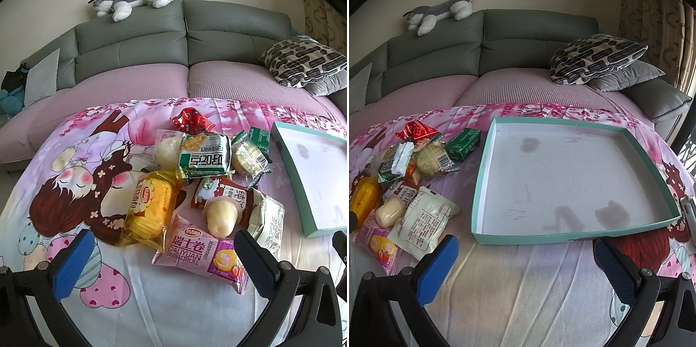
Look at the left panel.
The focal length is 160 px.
From the viewpoint of this photo, the teal tray at pixel (294,186) is 20.7 centimetres away.
The distance from the camera to the red pack at pixel (191,120) is 28.4 centimetres.
The estimated depth of the yellow cake pack at pixel (151,210) from the camera is 16.9 centimetres.
In camera coordinates, the green cracker pack at pixel (204,154) has a depth of 20.0 centimetres.
The jelly cup at pixel (220,215) appears at a camera distance of 16.7 centimetres.
The camera is separated from the cartoon-printed cloth at pixel (57,171) by 27.0 centimetres.
